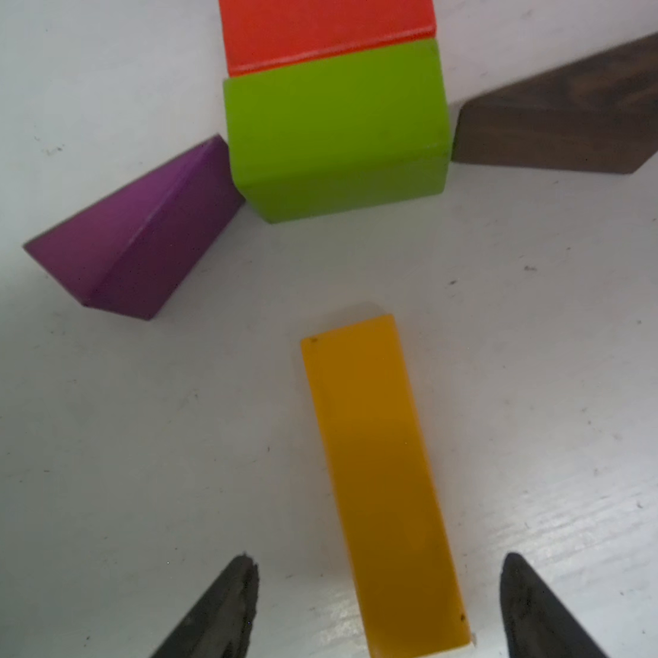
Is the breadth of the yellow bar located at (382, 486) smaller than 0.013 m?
No
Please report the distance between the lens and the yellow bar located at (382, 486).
Approximately 0.115 m.
